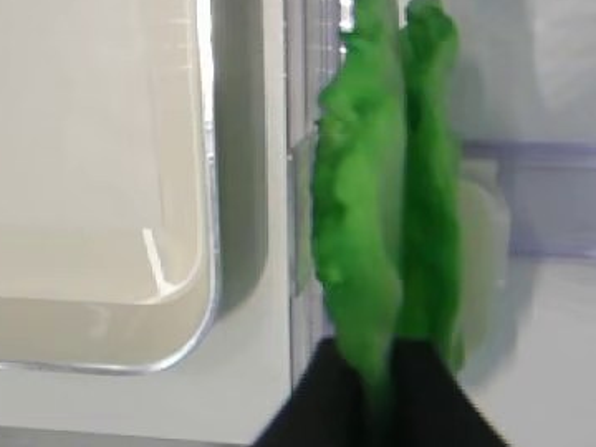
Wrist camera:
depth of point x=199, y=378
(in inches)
Point x=199, y=378 sits about 10 in away.
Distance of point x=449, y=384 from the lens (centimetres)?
10 cm or so.
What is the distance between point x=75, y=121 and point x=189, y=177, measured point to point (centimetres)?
Estimated: 4 cm.
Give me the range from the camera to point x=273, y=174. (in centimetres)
About 24 cm.
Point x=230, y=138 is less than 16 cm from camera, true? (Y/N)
N
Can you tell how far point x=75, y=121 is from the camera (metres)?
Point x=75, y=121 sits about 0.24 m away.
